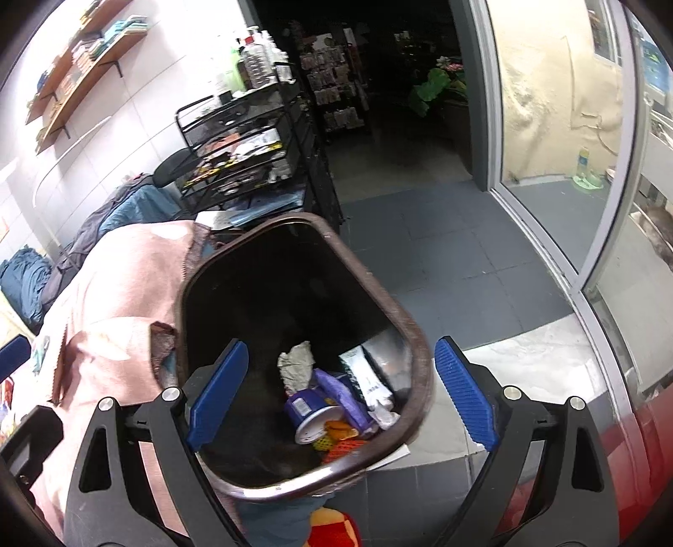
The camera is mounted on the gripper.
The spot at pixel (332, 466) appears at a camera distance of 12.3 cm.
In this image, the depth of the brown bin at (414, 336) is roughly 17.2 cm.
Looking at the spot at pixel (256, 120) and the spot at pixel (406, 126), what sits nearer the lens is the spot at pixel (256, 120).
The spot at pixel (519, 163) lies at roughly 109.6 cm from the camera.
